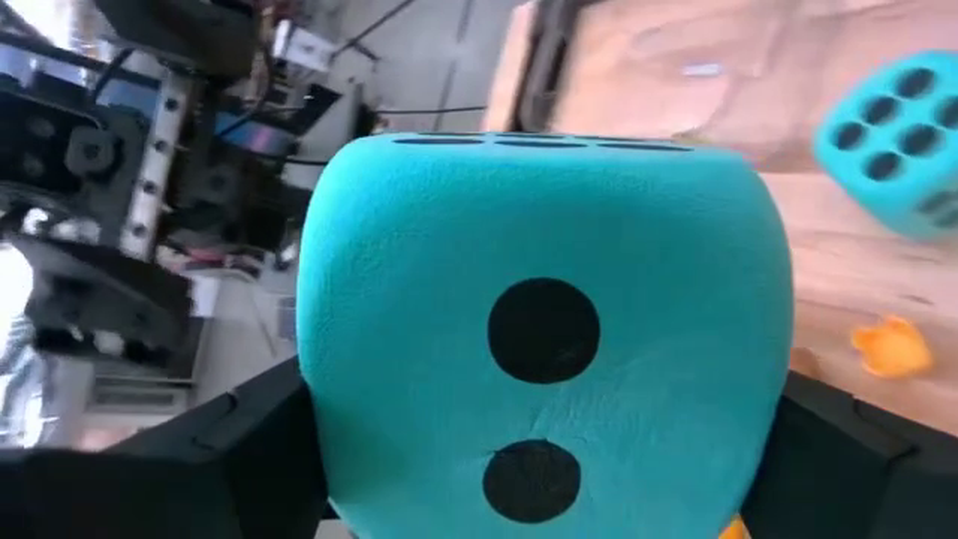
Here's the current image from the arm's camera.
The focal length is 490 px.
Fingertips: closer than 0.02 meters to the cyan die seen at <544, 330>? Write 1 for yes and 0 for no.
0

